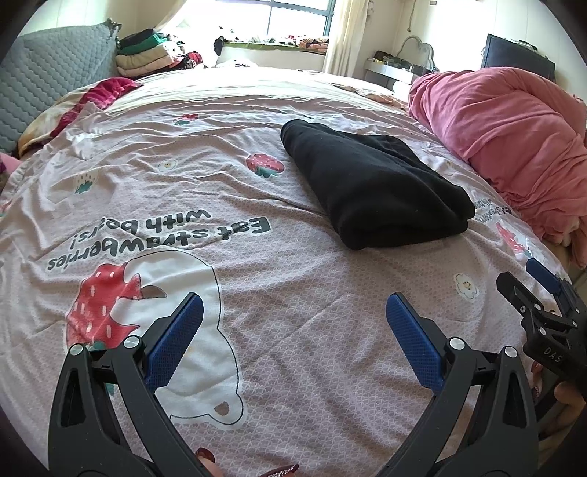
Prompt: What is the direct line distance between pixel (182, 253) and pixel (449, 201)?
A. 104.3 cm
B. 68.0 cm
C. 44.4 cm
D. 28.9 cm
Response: D.

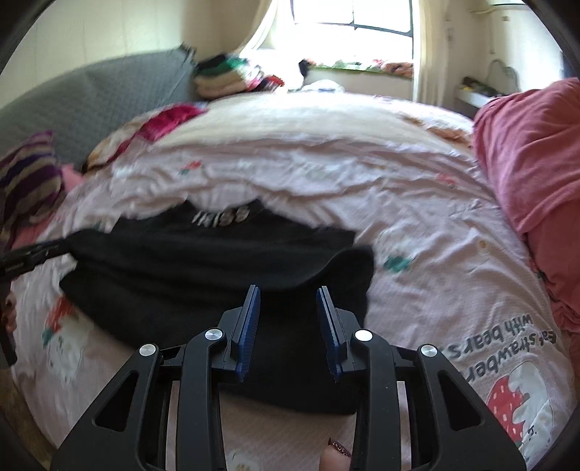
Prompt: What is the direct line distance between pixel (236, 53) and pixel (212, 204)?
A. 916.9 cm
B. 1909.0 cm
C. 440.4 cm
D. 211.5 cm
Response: D.

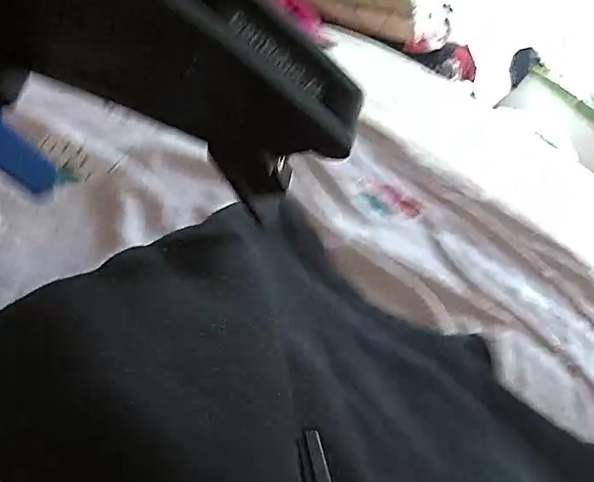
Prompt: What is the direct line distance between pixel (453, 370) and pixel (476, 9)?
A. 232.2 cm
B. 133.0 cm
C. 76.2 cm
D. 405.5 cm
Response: A.

